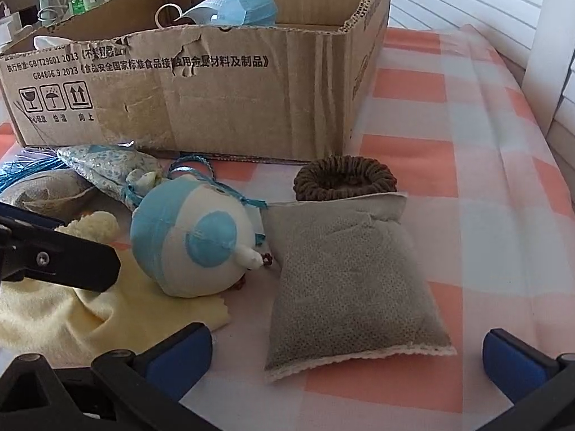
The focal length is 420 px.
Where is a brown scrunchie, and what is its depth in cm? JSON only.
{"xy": [333, 178], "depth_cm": 21.0}
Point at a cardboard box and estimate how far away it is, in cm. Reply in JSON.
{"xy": [282, 91], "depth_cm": 19.6}
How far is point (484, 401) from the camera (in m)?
0.134
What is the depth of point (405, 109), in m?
0.284
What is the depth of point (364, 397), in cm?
13.5
